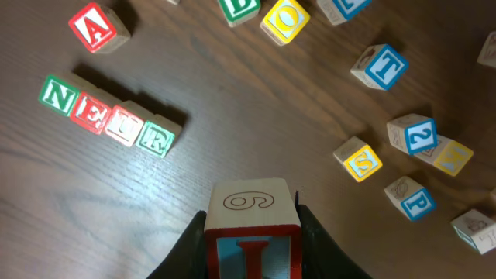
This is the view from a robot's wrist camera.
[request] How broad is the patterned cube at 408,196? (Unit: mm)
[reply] About 34 millimetres across.
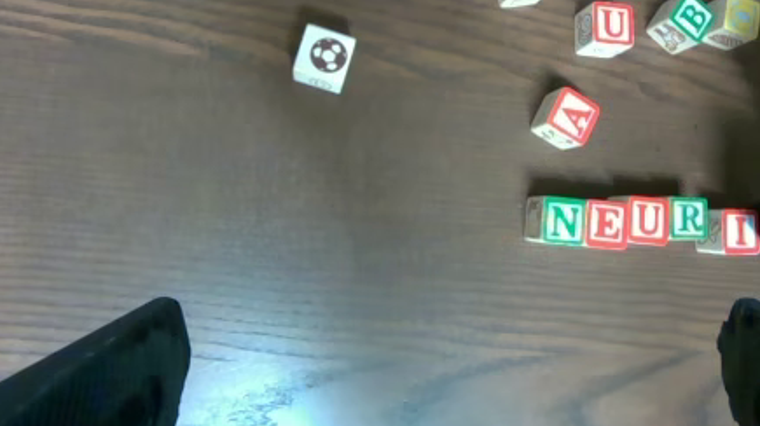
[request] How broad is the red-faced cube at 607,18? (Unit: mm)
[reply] About 39 millimetres across.
